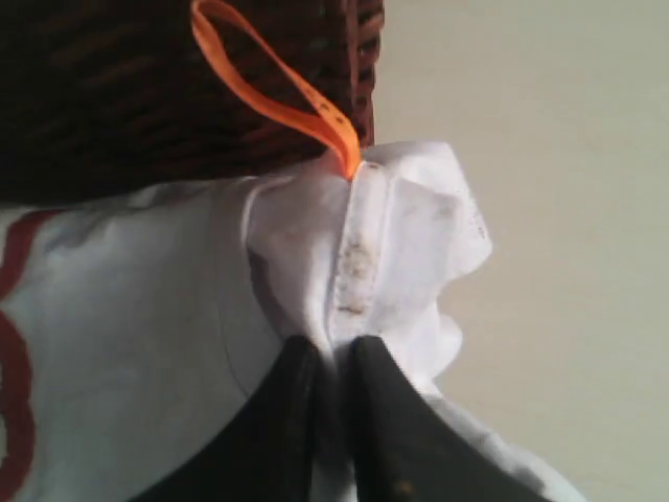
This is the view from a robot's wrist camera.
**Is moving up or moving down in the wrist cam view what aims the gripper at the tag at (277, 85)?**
up

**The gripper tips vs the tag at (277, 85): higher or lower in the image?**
lower

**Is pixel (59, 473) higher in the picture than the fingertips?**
no

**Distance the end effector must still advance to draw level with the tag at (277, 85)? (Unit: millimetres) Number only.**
82

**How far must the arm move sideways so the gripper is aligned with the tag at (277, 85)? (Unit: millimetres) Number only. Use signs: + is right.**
-17

